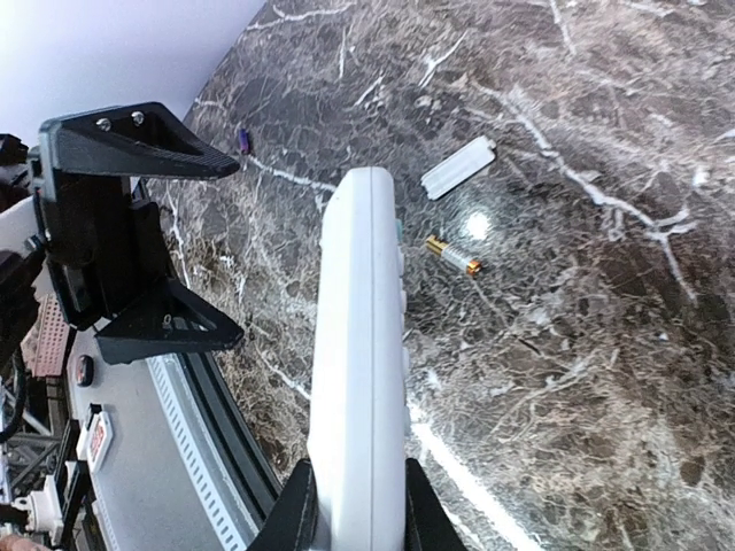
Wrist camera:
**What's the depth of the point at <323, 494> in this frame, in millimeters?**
Its depth is about 69 mm.

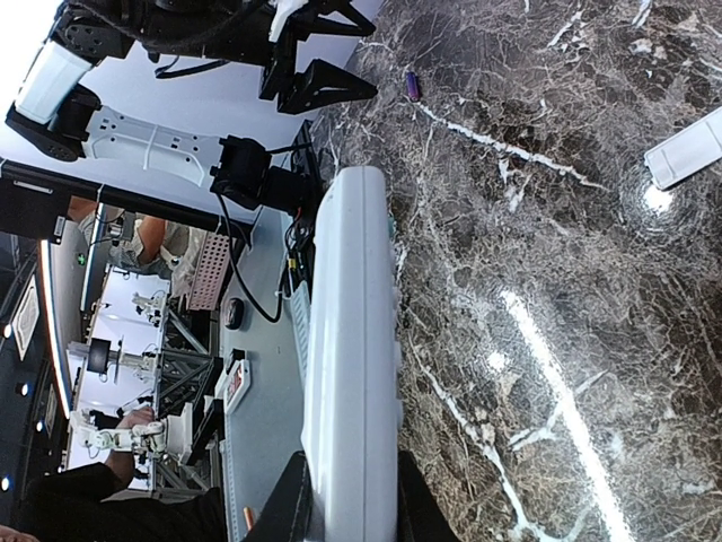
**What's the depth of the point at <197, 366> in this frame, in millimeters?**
Its depth is about 3420 mm.

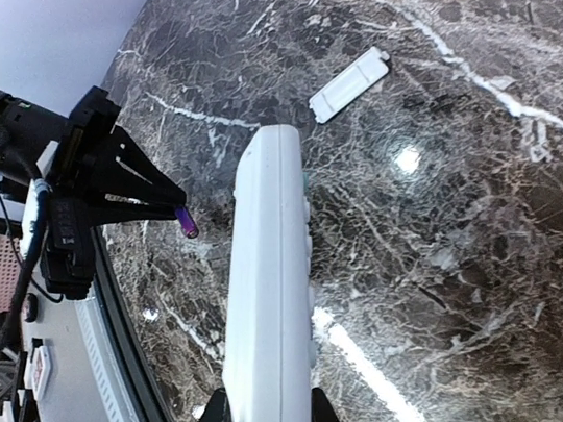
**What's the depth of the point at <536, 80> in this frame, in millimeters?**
Its depth is about 140 mm.

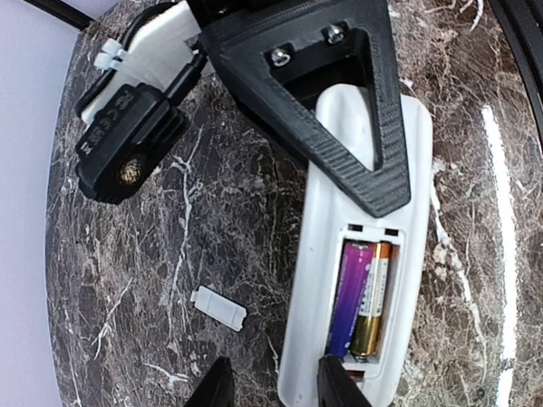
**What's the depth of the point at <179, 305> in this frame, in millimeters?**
Its depth is about 304 mm.

